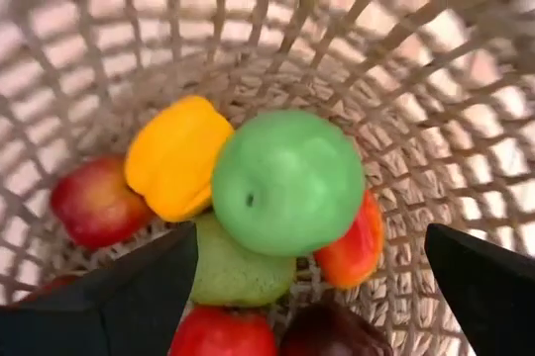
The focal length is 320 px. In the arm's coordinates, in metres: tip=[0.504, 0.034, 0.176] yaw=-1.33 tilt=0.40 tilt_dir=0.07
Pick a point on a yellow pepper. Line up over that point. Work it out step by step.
Yellow pepper: at (176, 168)
Where the gripper would land: (299, 219)
Error right in the image ≈ -0.071 m
Error up in the image ≈ 0.027 m
Image right, in the arm's axes = (cos(yaw), sin(yaw)) = (cos(-1.33), sin(-1.33)) = (0.238, -0.971)
Image up, in the arm's axes = (-sin(yaw), cos(yaw)) = (0.971, 0.238)
Move = error right · image right + error up · image up = -0.071 · (0.238, -0.971) + 0.027 · (0.971, 0.238) = (0.009, 0.075) m
New position = tip + move = (0.504, 0.034) + (0.009, 0.075) = (0.513, 0.109) m
Distance to move = √(0.009² + 0.075²) = 0.076 m
Lined up to begin with (within 0.02 m)? 0.076 ≥ 0.02, so no
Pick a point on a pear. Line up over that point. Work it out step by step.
Pear: at (233, 275)
Where the gripper would land: (299, 219)
Error right in the image ≈ -0.036 m
Error up in the image ≈ -0.039 m
Image right, in the arm's axes = (cos(yaw), sin(yaw)) = (cos(-1.33), sin(-1.33)) = (0.238, -0.971)
Image up, in the arm's axes = (-sin(yaw), cos(yaw)) = (0.971, 0.238)
Move = error right · image right + error up · image up = -0.036 · (0.238, -0.971) + (-0.039) · (0.971, 0.238) = (-0.046, 0.026) m
New position = tip + move = (0.504, 0.034) + (-0.046, 0.026) = (0.458, 0.060) m
Distance to move = √((-0.046)² + 0.026²) = 0.053 m
Lined up to begin with (within 0.02 m)? 0.053 ≥ 0.02, so no
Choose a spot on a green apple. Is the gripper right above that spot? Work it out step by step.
Green apple: at (287, 181)
Where the gripper would land: (299, 219)
Error right in the image ≈ -0.007 m
Error up in the image ≈ 0.019 m
Image right, in the arm's axes = (cos(yaw), sin(yaw)) = (cos(-1.33), sin(-1.33)) = (0.238, -0.971)
Image up, in the arm's axes = (-sin(yaw), cos(yaw)) = (0.971, 0.238)
Move = error right · image right + error up · image up = -0.007 · (0.238, -0.971) + 0.019 · (0.971, 0.238) = (0.017, 0.011) m
New position = tip + move = (0.504, 0.034) + (0.017, 0.011) = (0.521, 0.045) m
Distance to move = √(0.017² + 0.011²) = 0.02025 m
Lined up (within 0.02 m)? 0.02025 ≥ 0.02, so no
